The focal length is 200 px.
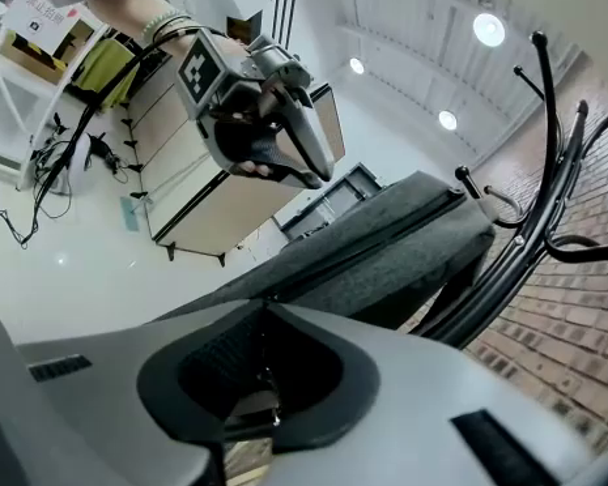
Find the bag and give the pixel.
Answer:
[377,244]

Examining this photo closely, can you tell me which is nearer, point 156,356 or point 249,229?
point 156,356

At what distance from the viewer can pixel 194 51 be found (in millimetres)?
96

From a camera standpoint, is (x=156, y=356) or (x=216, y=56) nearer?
(x=156, y=356)

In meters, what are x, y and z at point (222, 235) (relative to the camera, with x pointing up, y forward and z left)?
(0.050, 1.689, 0.730)

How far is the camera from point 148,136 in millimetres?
1403

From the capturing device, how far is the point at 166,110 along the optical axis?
1392mm

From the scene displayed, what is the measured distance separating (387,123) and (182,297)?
5.77 meters

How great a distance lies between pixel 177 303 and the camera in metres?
1.17

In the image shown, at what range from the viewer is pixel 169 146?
1303mm

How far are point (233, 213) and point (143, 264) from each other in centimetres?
78.1

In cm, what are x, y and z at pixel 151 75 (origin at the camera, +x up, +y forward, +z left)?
(232.8, 160.8, 210.7)

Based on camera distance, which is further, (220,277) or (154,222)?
(220,277)

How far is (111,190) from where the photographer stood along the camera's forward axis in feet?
3.35

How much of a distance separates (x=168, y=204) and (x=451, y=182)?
5.61 m

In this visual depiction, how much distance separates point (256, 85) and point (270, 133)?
0.215ft

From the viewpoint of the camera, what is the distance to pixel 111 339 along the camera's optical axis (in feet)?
0.17

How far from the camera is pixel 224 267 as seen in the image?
1942mm
